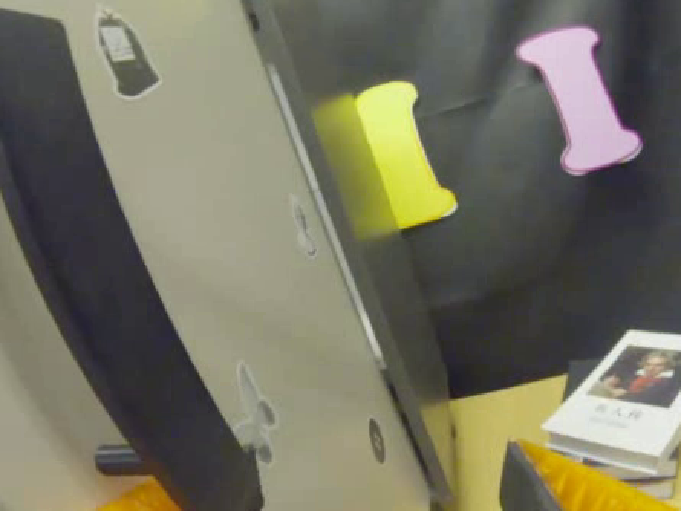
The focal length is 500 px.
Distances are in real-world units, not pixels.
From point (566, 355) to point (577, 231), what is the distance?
0.23 metres

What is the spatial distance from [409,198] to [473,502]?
53.1cm

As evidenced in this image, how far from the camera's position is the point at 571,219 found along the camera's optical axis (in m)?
0.69

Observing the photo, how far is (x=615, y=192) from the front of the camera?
66.6 cm

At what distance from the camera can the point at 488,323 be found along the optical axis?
2.496 feet

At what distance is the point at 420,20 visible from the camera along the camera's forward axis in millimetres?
751

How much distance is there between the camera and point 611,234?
677mm

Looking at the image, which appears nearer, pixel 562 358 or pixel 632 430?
pixel 632 430

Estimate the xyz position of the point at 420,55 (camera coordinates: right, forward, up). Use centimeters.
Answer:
(13.1, 76.0, 38.6)

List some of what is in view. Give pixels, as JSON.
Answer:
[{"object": "cabinet door", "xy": [184, 285]}, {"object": "black bar handle", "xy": [92, 270]}]

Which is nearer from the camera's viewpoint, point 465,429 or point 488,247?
point 465,429

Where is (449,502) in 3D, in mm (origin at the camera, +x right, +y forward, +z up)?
(99, 398, -264)

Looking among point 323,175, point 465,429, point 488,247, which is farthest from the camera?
point 488,247

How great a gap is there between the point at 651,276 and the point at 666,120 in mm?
288

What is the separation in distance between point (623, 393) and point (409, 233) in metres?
0.46

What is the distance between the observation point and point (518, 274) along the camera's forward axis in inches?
28.86

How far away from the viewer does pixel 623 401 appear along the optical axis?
1.311 ft

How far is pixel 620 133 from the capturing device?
0.65 meters
